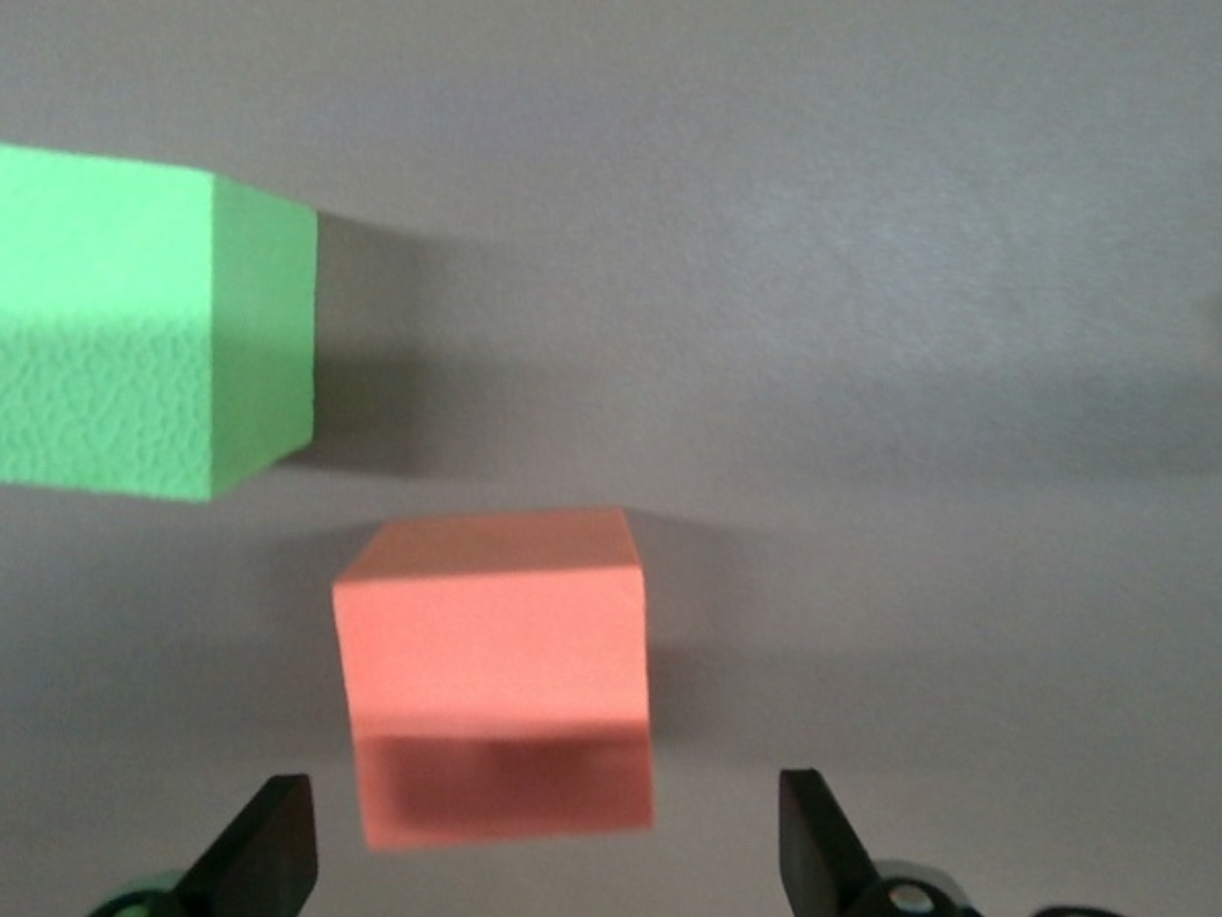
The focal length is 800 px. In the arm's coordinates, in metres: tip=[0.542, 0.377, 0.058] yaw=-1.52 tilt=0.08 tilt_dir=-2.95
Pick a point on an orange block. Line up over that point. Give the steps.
Orange block: pixel (494, 629)
Spot straight below the gripper: (548, 782)
Gap right in the picture: about -0.010 m
Gap up in the picture: about 0.036 m
Picture right, in the arm's axes = (cos(yaw), sin(yaw)) = (cos(-1.52), sin(-1.52)) = (0.051, -0.999)
Picture up, in the arm's axes = (-sin(yaw), cos(yaw)) = (0.999, 0.051)
Move = gap right * picture right + gap up * picture up = -0.010 * (0.051, -0.999) + 0.036 * (0.999, 0.051) = (0.035, 0.012) m
Target = tip + move = (0.542, 0.377) + (0.035, 0.012) = (0.577, 0.389) m
Distance to move = sqrt(0.035^2 + 0.012^2) = 0.037 m
Lined up to begin with (within 0.02 m)? 0.037 >= 0.02, so no
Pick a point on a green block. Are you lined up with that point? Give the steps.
Green block: pixel (129, 301)
Spot straight below the gripper: (548, 782)
Gap right in the picture: about -0.075 m
Gap up in the picture: about 0.098 m
Picture right, in the arm's axes = (cos(yaw), sin(yaw)) = (cos(-1.52), sin(-1.52)) = (0.051, -0.999)
Picture up, in the arm's axes = (-sin(yaw), cos(yaw)) = (0.999, 0.051)
Move = gap right * picture right + gap up * picture up = -0.075 * (0.051, -0.999) + 0.098 * (0.999, 0.051) = (0.094, 0.080) m
Target = tip + move = (0.542, 0.377) + (0.094, 0.080) = (0.636, 0.457) m
Distance to move = sqrt(0.094^2 + 0.080^2) = 0.123 m
Lined up (within 0.02 m)? 0.123 >= 0.02, so no
